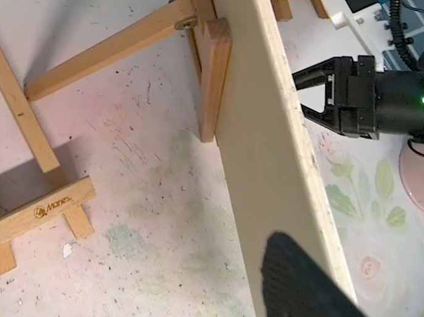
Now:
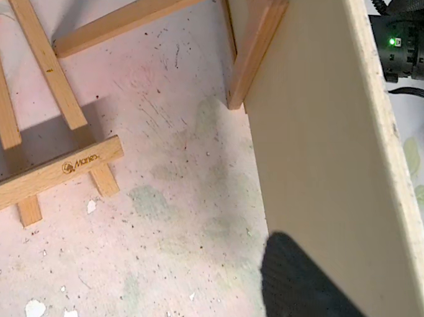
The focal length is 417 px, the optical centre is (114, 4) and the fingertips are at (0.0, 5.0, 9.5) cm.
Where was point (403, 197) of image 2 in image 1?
[324, 223]
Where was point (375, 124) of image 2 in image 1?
[297, 156]
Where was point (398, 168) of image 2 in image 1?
[317, 197]
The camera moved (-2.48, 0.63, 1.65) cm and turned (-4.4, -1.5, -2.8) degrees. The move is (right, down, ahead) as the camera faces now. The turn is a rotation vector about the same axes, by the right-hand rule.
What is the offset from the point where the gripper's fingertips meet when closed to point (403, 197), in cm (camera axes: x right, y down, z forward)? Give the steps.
In image 1: (324, 223)
Lens distortion: small
With the camera's turn undone = (324, 223) rotated by (4.4, 1.5, 2.8) degrees = (320, 196)
Shift in x = 320 - 403 = -83 px
Pixels from centre = 320 - 114 = 206 px
Depth = (focal length × move right - pixels from centre × move ahead) / shift = (417 × (-2.48) - 206 × 1.65) / (-83) = (-1034.16 - 339.9) / (-83) = -1374.06 / (-83) = 16.6 cm
Right of the camera ≈ 11.6 cm
Down from the camera ≈ 7.1 cm
Offset = (right, down, depth) - fingertips = (11.6, 7.1, 16.6) - (0.0, 5.0, 9.5) = (11.6, 2.1, 7.1) cm
Would the fingertips close on that exact spot? no
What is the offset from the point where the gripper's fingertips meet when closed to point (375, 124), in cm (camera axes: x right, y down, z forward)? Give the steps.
In image 1: (297, 156)
Lens distortion: small
With the camera's turn undone = (297, 156) rotated by (4.4, 1.5, 2.8) degrees = (299, 131)
Shift in x = 299 - 375 = -76 px
Pixels from centre = 299 - 114 = 185 px
Depth = (focal length × move right - pixels from centre × move ahead) / shift = (417 × (-2.48) - 185 × 1.65) / (-76) = (-1034.16 - 305.25) / (-76) = -1339.41 / (-76) = 17.6 cm
Right of the camera ≈ 11.1 cm
Down from the camera ≈ 4.7 cm
Offset = (right, down, depth) - fingertips = (11.1, 4.7, 17.6) - (0.0, 5.0, 9.5) = (11.1, -0.3, 8.1) cm
Would the fingertips close on that exact spot? no
